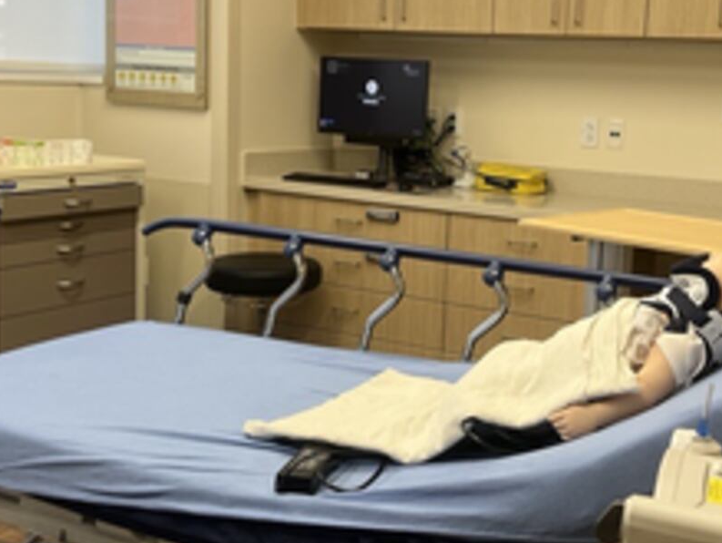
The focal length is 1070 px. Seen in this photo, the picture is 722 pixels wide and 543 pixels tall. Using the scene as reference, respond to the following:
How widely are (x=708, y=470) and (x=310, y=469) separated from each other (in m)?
0.73

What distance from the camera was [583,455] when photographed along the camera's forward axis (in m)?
1.44

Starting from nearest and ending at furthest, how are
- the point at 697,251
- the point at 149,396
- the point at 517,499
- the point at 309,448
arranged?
the point at 517,499 < the point at 309,448 < the point at 149,396 < the point at 697,251

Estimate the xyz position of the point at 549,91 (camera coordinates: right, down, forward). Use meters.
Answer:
(0.80, -0.76, 4.45)

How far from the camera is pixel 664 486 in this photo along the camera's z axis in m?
1.03

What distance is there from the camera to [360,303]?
4367mm

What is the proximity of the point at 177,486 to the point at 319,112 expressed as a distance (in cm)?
326

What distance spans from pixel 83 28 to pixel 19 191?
1.35 meters

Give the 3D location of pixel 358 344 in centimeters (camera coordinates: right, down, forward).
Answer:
(-1, 30, 439)

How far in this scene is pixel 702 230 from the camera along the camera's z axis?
9.98 ft

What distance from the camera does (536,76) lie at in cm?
448

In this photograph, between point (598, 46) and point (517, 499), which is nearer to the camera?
point (517, 499)

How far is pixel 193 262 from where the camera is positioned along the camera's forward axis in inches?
180

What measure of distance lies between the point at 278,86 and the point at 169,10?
542 millimetres

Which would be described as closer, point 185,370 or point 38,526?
point 38,526

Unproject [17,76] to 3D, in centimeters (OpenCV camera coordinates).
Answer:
(-137, -79, 445)

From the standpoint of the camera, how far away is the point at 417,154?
15.3 ft

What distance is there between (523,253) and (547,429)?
2.34m

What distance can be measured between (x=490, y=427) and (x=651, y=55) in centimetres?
290

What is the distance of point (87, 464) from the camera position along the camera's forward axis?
5.80ft

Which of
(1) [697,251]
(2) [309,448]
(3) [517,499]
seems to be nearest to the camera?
(3) [517,499]

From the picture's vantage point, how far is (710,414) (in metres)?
1.47

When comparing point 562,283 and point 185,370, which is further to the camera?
point 562,283
